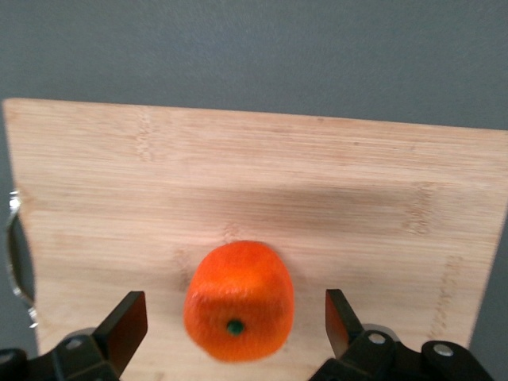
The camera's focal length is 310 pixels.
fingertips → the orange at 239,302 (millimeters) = 4
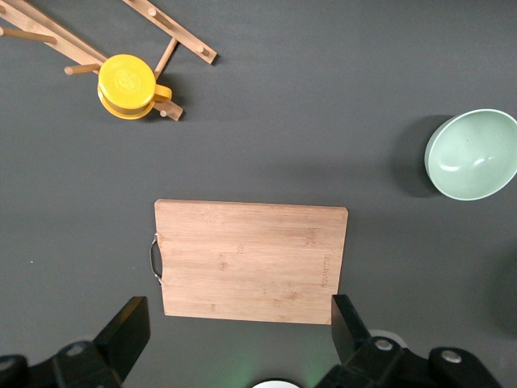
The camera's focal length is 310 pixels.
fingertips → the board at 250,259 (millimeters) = 402
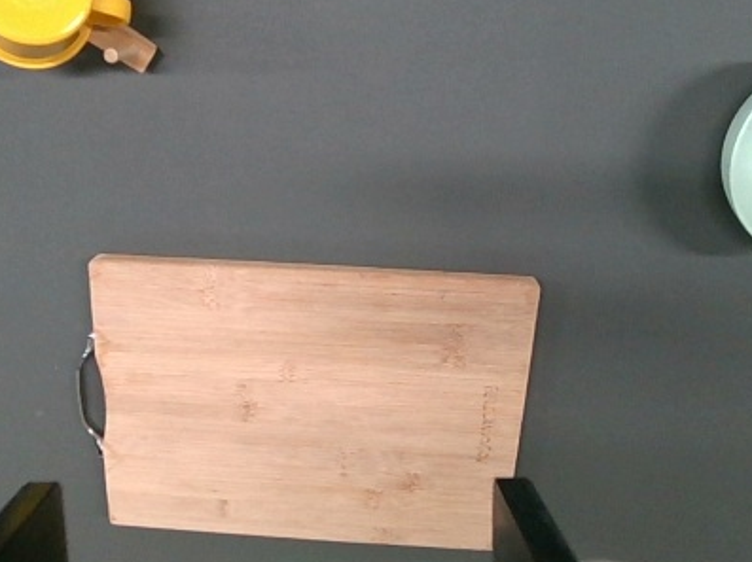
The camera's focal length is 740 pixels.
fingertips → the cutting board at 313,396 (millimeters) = 405
